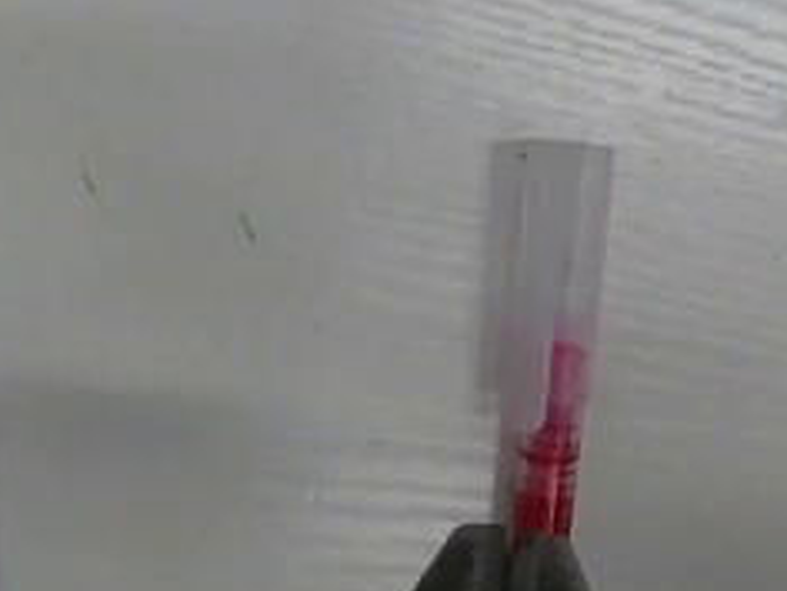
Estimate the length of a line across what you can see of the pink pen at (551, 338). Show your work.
Actual size ≈ 1.5 cm
Opposite edges: (506, 338), (596, 339)
Size in pixels = sqrt((596 - 506)^2 + (339 - 338)^2) = 90 px
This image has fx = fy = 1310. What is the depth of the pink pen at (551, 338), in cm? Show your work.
Distance = focal length * actual size / size in pixels = 1310 * 1.5 / 90 = 21.8 cm
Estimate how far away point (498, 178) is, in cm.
19.8
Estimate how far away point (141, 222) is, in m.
0.183
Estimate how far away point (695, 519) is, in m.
0.226
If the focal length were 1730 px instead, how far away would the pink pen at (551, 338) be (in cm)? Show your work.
Distance = focal length * actual size / size in pixels = 1730 * 1.5 / 90 = 28.8 cm
